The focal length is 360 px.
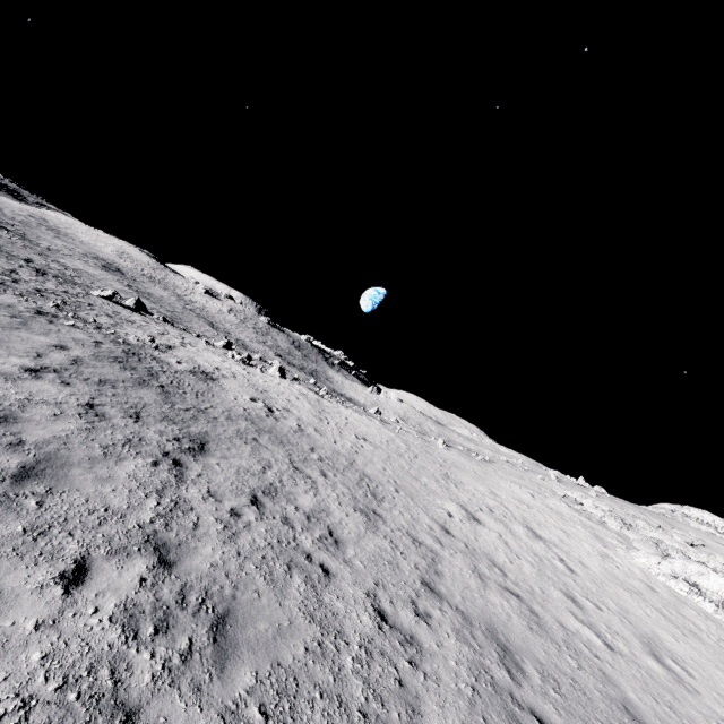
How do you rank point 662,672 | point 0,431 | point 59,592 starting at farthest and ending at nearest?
point 662,672, point 0,431, point 59,592

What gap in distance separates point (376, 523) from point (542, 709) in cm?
512

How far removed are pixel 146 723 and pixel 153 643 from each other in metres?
0.83

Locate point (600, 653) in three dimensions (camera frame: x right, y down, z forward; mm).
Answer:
(5689, 6959, 8648)

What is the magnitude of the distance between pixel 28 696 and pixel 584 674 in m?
9.45

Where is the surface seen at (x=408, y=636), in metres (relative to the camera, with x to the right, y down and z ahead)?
(0.81, 4.76, 6.28)

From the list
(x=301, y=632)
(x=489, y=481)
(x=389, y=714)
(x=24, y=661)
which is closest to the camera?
(x=24, y=661)

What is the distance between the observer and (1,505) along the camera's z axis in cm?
482

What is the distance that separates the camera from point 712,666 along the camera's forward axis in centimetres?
999

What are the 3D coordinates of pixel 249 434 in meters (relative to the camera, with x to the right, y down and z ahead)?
(-3.96, 2.57, 12.73)

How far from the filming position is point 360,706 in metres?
4.58

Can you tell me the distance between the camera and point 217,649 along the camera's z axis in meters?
4.36

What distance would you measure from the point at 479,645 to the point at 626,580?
10.6 metres

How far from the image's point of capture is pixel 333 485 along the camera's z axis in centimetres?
1160

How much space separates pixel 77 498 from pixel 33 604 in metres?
2.08

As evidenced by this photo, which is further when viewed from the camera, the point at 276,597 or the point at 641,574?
the point at 641,574

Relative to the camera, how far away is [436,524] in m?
12.2

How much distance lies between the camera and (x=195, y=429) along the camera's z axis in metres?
10.8

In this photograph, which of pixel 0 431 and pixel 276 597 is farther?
pixel 0 431

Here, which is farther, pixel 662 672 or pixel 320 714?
pixel 662 672

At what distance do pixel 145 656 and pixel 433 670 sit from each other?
432cm

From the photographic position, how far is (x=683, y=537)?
18.7m

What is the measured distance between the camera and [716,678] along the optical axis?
955 centimetres
